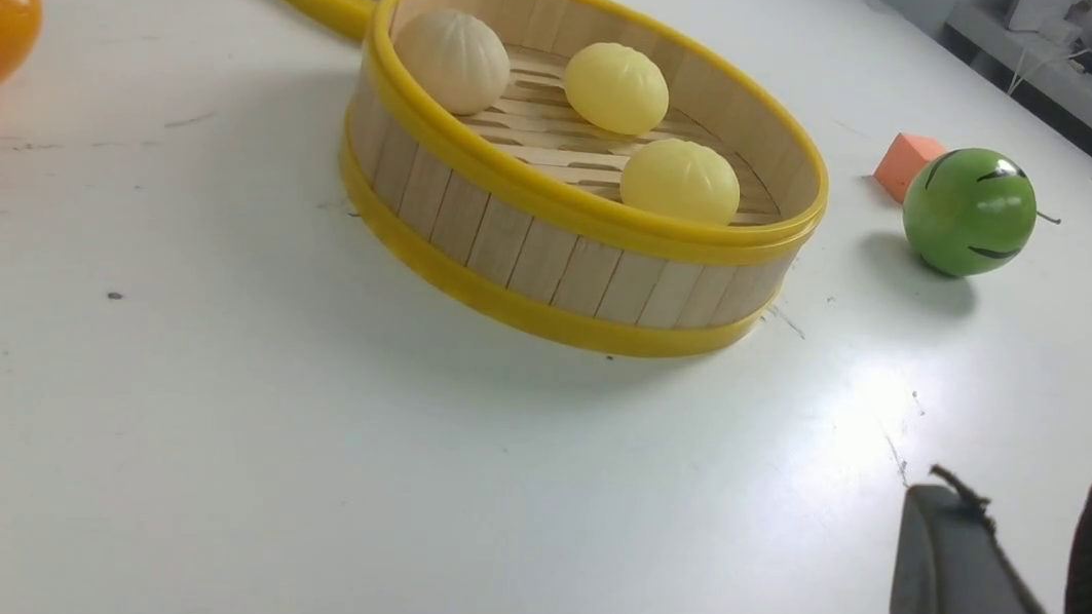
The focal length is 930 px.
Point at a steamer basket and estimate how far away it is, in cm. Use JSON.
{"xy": [481, 191], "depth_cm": 35.3}
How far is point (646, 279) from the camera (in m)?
0.371
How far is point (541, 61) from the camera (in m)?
0.501
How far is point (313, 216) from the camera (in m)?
0.378
